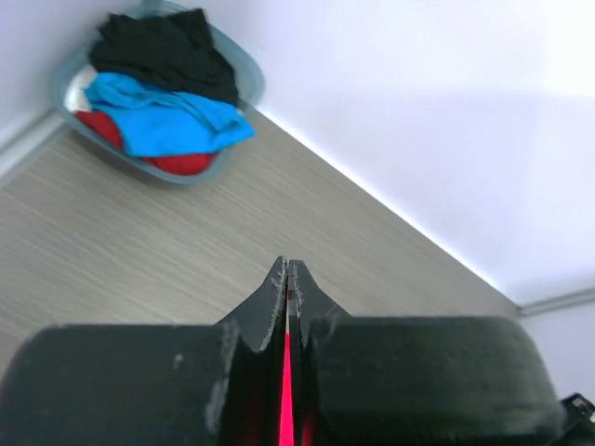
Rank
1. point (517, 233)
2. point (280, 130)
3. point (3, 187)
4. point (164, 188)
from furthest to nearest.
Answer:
1. point (517, 233)
2. point (280, 130)
3. point (164, 188)
4. point (3, 187)

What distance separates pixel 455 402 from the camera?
0.03 meters

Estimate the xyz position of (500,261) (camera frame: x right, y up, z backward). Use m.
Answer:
(0.517, -0.094, -0.927)

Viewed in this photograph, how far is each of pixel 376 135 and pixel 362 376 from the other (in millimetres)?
767

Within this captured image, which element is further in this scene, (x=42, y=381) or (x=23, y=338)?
(x=23, y=338)

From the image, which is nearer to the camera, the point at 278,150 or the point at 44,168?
the point at 44,168

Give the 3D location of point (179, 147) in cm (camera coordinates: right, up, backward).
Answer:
(-17.0, 11.1, -52.1)

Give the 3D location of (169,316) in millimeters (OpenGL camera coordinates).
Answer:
(-177, -126, -501)

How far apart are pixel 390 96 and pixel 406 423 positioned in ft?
2.38

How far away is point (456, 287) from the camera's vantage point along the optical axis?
882 mm

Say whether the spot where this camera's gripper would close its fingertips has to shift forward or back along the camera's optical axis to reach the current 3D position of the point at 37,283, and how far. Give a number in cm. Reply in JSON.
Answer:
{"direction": "forward", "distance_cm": 28.5}

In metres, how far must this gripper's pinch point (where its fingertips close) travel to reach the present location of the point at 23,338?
0.41

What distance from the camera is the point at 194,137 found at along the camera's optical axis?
543mm

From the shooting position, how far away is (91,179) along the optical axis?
522 mm

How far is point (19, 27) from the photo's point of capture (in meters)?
0.41

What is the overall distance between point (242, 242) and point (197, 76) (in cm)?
28.0

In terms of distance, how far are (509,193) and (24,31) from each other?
2.825 feet

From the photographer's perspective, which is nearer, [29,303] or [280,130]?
[29,303]

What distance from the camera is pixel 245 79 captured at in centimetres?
70.4

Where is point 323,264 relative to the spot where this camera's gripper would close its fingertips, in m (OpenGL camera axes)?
(0.051, -0.056, -0.539)

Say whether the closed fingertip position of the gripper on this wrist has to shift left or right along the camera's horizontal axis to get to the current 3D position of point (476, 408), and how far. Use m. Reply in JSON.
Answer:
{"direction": "right", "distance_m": 0.018}

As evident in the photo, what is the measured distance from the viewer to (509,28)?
55.6 cm

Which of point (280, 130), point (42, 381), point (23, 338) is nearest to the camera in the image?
point (42, 381)

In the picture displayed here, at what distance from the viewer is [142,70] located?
1.725 ft

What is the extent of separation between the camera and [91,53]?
48.2 cm

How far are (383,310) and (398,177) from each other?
0.985ft

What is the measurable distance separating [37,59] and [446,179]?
0.74 metres
